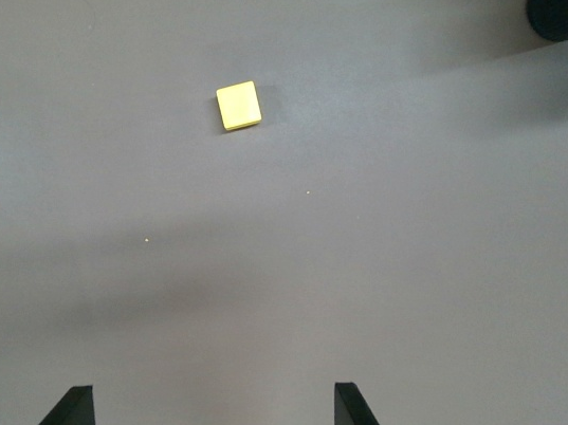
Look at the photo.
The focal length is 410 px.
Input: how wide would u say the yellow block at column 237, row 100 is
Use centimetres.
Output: 5 centimetres wide.
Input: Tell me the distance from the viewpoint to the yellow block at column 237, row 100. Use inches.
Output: Roughly 21 inches.
